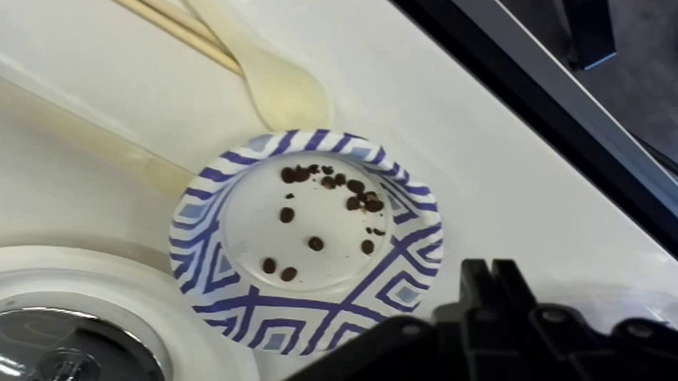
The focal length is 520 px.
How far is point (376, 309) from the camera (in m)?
0.331
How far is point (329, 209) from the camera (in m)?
0.313
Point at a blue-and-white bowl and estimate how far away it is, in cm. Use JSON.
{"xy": [300, 315], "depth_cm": 33.3}
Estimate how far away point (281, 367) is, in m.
0.382
